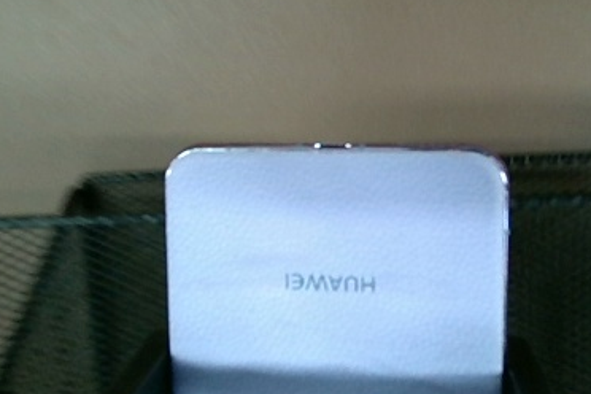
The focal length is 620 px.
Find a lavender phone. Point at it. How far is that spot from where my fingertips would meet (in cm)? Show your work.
Where the fingertips would meet: at (344, 358), depth ≈ 16.4 cm
Lavender phone: at (337, 274), depth ≈ 13.0 cm
Forward = object depth − fingertip depth = 13.0 − 16.4 = -3.4 cm
Right of the fingertips ≈ 0.1 cm
Down from the fingertips ≈ -3.0 cm
Straight-line distance = √(forward² + right² + down²) = √((-3.4)² + 0.1² + (-3.0)²) = 4.5 cm
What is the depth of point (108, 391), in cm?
12.4
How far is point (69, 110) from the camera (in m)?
0.232
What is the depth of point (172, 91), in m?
0.231
